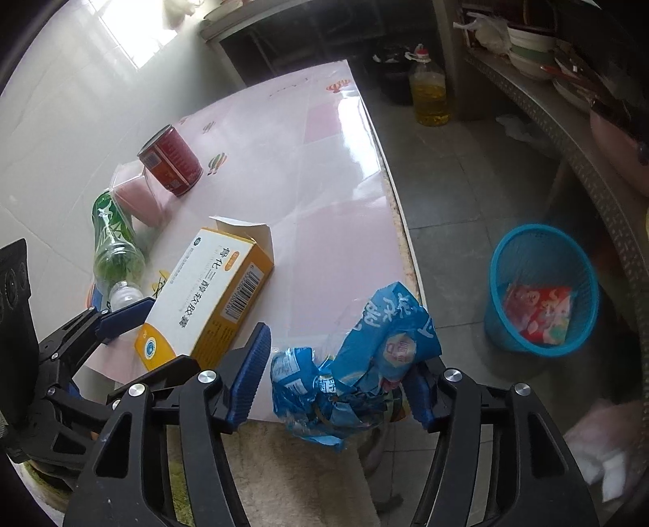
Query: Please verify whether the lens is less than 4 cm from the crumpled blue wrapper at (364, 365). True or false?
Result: false
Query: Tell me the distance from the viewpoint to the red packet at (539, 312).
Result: 37.0 cm
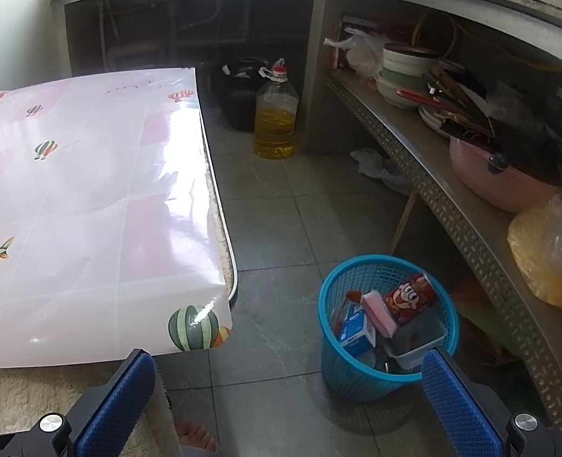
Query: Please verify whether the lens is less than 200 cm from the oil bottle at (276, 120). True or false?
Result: true
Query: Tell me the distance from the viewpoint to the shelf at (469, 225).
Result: 47.1 cm
